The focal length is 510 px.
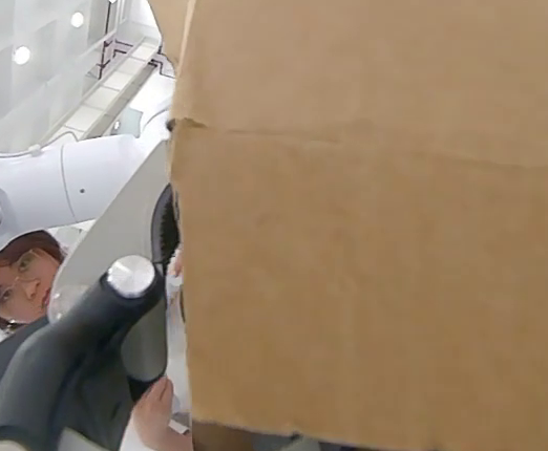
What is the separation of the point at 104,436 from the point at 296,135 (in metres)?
0.06

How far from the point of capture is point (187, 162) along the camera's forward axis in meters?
0.06

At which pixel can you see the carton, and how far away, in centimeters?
(426, 192), 6.3 centimeters

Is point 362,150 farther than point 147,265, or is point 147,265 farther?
point 147,265

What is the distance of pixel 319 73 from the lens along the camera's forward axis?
0.07 metres

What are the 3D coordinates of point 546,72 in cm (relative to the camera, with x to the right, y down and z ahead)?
(3.8, -2.1, 7.0)

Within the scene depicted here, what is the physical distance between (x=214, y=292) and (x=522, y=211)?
0.124ft

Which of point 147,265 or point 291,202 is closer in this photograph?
point 291,202

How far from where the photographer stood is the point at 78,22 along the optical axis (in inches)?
213.88

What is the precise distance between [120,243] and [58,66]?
6.04 metres

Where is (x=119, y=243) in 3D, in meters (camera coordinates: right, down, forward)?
(-0.029, 0.003, 0.093)

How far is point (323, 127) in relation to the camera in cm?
6.4

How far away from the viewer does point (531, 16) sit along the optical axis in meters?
0.07

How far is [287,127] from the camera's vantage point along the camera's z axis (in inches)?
2.52

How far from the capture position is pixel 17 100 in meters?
4.90

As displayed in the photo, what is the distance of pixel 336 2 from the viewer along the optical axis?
0.246ft
